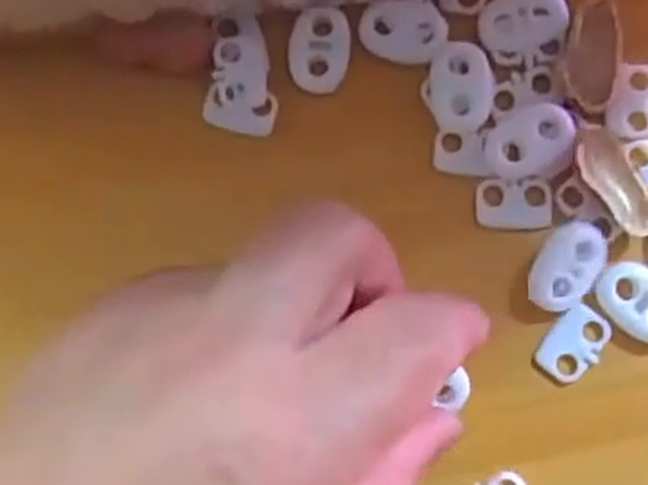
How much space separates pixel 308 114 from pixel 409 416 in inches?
3.66

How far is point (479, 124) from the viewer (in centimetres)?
23.0

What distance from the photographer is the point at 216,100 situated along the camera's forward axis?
237mm

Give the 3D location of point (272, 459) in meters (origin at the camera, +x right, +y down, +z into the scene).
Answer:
(-0.009, 0.036, 0.156)

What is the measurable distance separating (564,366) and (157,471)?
0.111 metres

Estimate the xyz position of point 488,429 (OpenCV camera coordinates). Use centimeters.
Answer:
(4.0, 4.6, 22.8)

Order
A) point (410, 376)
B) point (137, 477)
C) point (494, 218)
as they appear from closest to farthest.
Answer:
point (137, 477), point (410, 376), point (494, 218)

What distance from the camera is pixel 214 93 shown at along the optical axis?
9.32 inches

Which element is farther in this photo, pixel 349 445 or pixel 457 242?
pixel 457 242

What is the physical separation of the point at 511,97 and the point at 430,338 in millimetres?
79

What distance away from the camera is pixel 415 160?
0.769ft

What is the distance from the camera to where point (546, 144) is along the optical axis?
0.226m

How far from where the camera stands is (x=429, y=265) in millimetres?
230

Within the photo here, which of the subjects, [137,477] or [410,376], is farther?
[410,376]

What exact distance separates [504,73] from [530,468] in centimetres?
9.8

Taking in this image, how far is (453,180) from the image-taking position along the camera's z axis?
233 mm

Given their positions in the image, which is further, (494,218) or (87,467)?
(494,218)

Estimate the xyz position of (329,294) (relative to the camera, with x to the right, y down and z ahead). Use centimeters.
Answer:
(0.1, 1.0, 18.5)

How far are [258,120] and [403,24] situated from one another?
0.044m

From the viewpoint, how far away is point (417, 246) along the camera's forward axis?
0.231 m

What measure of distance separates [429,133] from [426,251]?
30 mm

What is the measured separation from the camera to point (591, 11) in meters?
0.230

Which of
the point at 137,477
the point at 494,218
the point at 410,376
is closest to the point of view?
the point at 137,477
